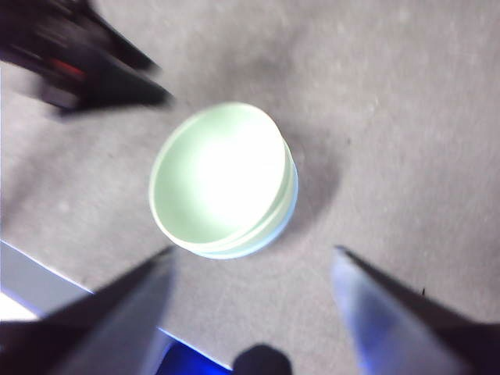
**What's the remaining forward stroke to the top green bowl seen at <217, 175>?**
~7.8 in

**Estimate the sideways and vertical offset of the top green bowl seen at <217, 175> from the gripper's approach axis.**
left 1.4 in / down 1.5 in

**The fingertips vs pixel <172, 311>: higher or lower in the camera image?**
higher

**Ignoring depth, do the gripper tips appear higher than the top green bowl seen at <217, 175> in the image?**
no

